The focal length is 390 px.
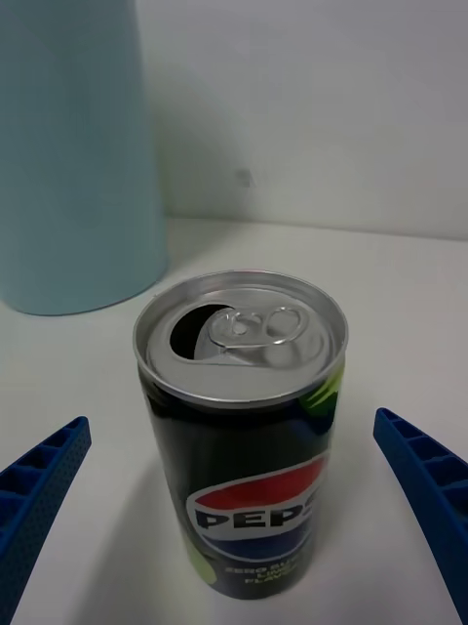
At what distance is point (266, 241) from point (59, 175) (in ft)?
0.666

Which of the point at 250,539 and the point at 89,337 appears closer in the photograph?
the point at 250,539

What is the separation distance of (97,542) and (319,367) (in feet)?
0.411

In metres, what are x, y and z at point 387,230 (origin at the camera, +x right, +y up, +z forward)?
(0.157, 0.084, 0.382)

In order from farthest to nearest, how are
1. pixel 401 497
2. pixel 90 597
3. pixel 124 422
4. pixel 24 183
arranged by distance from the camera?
pixel 24 183
pixel 124 422
pixel 401 497
pixel 90 597

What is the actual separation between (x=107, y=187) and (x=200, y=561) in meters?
0.226

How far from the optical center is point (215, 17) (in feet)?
1.074

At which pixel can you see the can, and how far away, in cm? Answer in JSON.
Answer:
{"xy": [243, 429], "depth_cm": 8.1}

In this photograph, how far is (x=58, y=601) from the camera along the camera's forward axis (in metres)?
0.135

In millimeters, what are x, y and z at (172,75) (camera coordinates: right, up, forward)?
(-56, 230, 365)

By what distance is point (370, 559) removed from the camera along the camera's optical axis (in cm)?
14.1

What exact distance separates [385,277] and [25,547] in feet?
0.972

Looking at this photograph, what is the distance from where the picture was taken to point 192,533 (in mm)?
114

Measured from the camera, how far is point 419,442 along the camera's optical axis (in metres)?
0.118

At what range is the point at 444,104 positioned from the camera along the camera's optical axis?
311mm

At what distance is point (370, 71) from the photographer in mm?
315

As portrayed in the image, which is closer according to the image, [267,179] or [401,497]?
[401,497]

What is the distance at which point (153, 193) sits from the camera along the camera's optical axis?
302 mm
